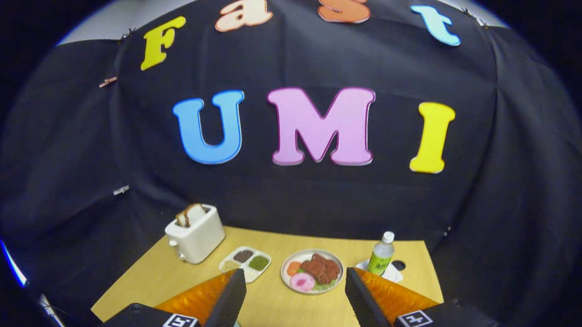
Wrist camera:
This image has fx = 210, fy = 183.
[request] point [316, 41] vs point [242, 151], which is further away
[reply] point [242, 151]
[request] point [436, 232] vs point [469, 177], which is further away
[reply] point [436, 232]
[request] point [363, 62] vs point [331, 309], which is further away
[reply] point [363, 62]
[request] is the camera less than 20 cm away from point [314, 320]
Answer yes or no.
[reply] no
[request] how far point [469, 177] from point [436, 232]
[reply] 34.0 cm
